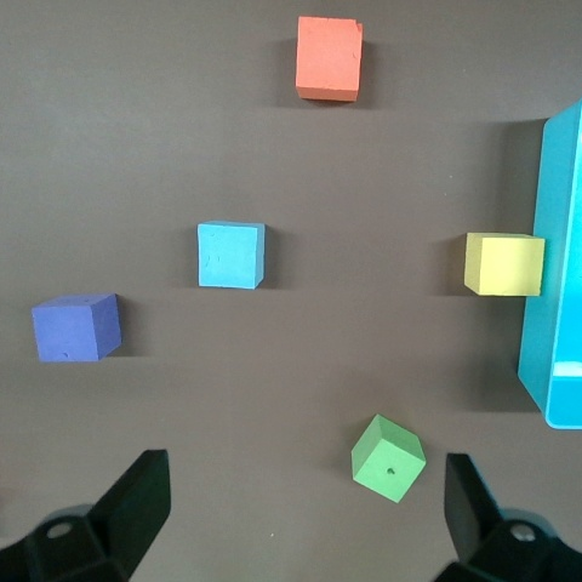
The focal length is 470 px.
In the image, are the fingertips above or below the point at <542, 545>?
Above.
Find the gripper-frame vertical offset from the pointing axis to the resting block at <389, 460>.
Down: 167 mm.
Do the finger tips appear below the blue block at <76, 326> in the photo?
Yes.
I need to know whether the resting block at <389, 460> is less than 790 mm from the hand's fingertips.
Yes.
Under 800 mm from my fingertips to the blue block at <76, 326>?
Yes.
